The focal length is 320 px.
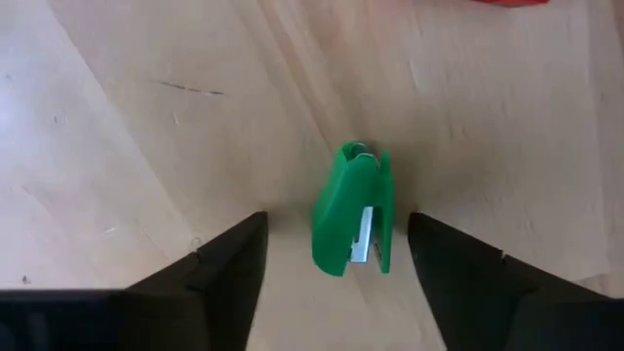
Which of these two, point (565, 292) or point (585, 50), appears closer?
point (565, 292)

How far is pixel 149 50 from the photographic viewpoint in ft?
0.313

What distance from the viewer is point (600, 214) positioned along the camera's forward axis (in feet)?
0.361

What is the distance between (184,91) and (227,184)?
0.110 feet

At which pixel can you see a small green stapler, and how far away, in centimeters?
(352,210), 9.3 centimeters

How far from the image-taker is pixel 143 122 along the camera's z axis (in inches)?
4.08

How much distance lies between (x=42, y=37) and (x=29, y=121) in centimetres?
2.9

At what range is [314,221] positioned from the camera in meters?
0.104

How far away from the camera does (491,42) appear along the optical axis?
3.59 inches

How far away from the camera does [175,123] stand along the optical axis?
103mm

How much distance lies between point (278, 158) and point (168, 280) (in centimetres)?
5.4

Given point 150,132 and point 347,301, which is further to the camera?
point 347,301

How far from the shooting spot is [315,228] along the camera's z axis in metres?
0.099

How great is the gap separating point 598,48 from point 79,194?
0.175m

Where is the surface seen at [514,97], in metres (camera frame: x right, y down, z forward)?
(0.062, -0.025, 0.096)

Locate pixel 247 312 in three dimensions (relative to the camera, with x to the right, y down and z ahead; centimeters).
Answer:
(-1.7, 3.4, 8.0)

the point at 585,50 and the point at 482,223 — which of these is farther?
the point at 482,223

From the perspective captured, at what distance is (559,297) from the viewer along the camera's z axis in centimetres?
5.5
